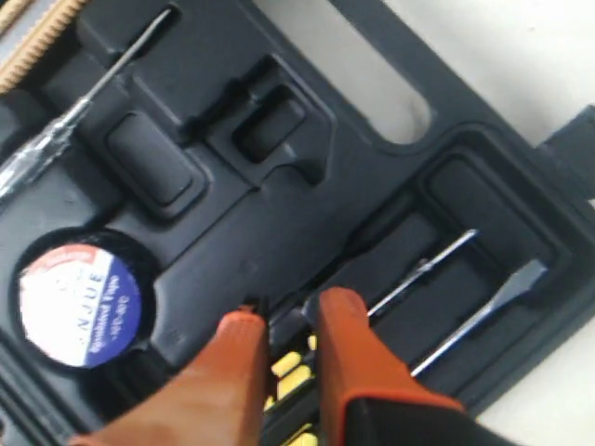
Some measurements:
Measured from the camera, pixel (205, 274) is nineteen centimetres away.
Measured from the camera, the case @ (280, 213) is nineteen centimetres away.
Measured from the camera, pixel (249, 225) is nineteen centimetres away.
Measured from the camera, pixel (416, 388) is eight centimetres away.
